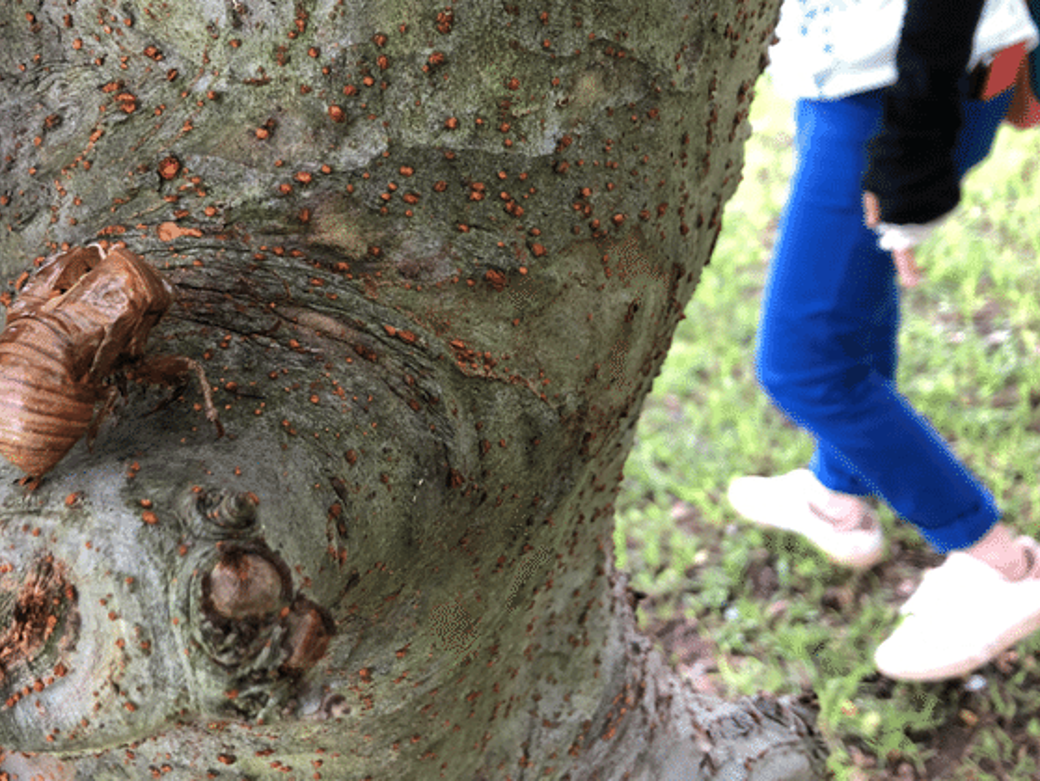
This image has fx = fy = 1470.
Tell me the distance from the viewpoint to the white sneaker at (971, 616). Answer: The depth is 148.8 cm.
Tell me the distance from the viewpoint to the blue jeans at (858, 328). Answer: The depth is 139.4 cm.
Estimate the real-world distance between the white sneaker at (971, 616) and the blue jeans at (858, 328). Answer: roughly 33.5 cm
